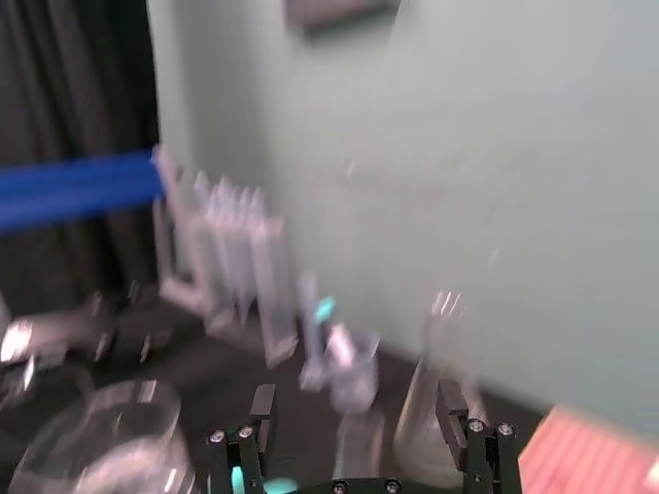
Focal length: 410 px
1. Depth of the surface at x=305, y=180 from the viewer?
About 105.5 cm.
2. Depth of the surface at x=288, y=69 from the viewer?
About 96.0 cm.
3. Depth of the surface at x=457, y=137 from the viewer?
About 70.3 cm.
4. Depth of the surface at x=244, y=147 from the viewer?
About 121.7 cm.
